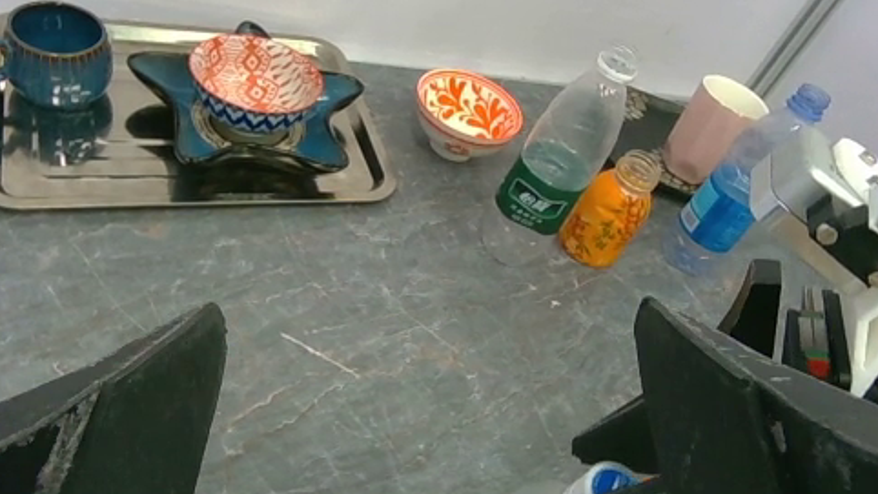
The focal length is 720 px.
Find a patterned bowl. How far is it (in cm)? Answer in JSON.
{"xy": [470, 119], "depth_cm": 77.7}
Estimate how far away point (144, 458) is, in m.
0.108
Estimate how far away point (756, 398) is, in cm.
9.6
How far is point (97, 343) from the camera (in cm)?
48.3
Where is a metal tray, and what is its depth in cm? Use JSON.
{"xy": [97, 157], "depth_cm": 59.7}
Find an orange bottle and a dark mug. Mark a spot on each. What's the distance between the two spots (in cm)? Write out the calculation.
Orange bottle: at (612, 210), depth ~ 65.9 cm
Dark mug: at (53, 48), depth ~ 61.5 cm
Difference across the image ~ 51.5 cm
Depth difference = 65.9 - 61.5 = 4.4 cm
Straight-line distance = sqrt(difference across the image**2 + depth difference**2) = sqrt(51.5**2 + 4.4**2) = 51.7 cm
